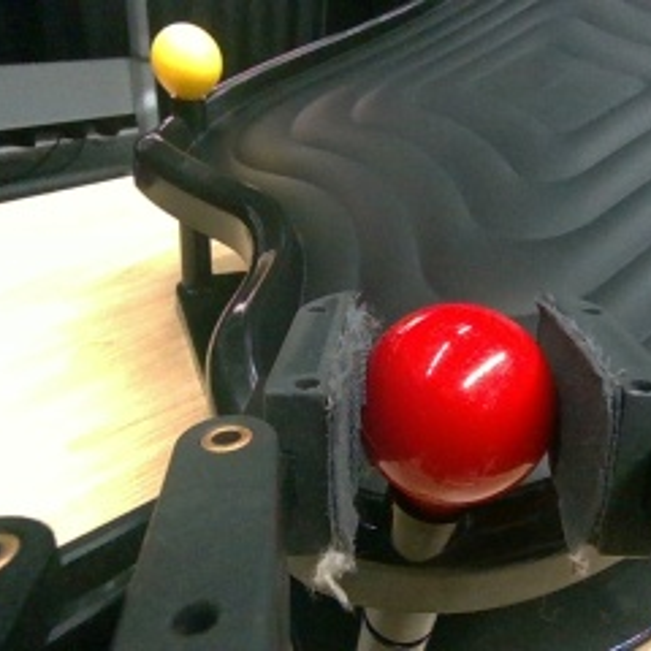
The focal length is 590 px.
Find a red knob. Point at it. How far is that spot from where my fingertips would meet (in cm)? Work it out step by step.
Where the fingertips would meet: at (443, 365), depth ≈ 11.4 cm
Red knob: at (459, 402), depth ≈ 8.2 cm
Ahead = object depth − fingertip depth = 8.2 − 11.4 = -3.2 cm
Right of the fingertips ≈ 0.0 cm
Down from the fingertips ≈ 0.3 cm
Total distance = √(ahead² + right² + down²) = √((-3.2)² + 0.0² + 0.3²) = 3.2 cm
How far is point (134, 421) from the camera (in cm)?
26.5
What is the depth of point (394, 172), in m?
0.226
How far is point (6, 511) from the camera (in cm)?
21.9
